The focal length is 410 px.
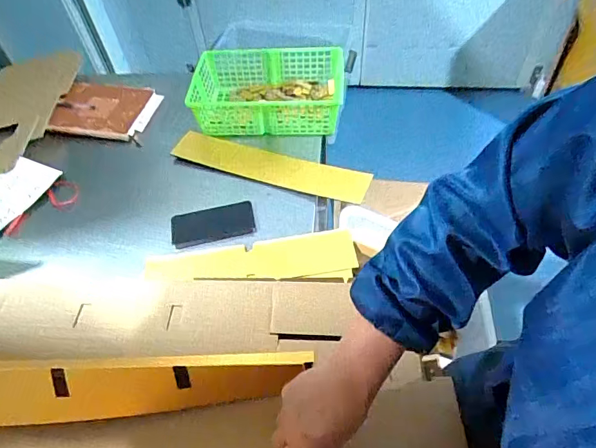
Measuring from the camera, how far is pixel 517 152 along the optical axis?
336 millimetres

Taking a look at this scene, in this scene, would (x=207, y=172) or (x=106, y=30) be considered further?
(x=106, y=30)

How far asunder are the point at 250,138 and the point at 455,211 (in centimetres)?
62.9

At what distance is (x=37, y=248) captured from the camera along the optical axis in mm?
779

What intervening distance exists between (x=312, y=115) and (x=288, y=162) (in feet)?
0.388

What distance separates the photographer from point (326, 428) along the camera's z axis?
1.322 feet

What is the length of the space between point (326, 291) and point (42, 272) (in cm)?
53.5

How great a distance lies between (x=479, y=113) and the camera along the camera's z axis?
6.468 ft

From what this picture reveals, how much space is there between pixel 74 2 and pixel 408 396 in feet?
6.660

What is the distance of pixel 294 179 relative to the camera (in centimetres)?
89.2

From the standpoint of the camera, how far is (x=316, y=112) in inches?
35.06

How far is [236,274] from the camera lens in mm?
724

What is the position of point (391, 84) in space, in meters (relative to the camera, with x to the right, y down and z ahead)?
(0.459, -0.689, 2.070)

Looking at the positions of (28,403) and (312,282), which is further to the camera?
(312,282)

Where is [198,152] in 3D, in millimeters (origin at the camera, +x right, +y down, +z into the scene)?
(-211, -151, 870)

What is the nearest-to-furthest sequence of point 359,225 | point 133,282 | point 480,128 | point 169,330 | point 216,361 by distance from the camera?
1. point 216,361
2. point 169,330
3. point 133,282
4. point 359,225
5. point 480,128

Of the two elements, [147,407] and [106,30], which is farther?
[106,30]

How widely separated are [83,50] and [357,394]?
210.8cm

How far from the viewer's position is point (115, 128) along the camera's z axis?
93.7 centimetres

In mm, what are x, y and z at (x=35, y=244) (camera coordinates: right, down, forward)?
(-513, 41, 785)

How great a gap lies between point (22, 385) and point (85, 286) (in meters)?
0.265

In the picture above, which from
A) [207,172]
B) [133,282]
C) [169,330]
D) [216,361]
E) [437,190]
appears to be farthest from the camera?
[207,172]

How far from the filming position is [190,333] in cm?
57.9
